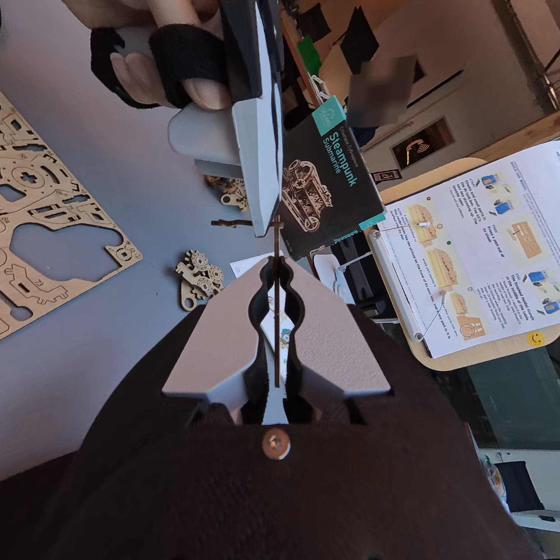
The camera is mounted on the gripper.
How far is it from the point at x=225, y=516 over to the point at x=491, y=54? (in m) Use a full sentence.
A straight line from the point at x=225, y=516 to the point at x=491, y=54 would be 5.48 meters long.
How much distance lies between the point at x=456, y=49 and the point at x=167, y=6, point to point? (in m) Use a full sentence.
Going straight from the point at x=456, y=49 to the point at x=167, y=6 covers 5.43 meters.
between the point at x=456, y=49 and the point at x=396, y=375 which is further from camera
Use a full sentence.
Between the point at x=456, y=49 and the point at x=396, y=375, the more distant from the lens is the point at x=456, y=49.
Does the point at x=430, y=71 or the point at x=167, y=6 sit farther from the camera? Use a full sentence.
Between the point at x=430, y=71 and the point at x=167, y=6, the one lying at greater depth is the point at x=430, y=71.
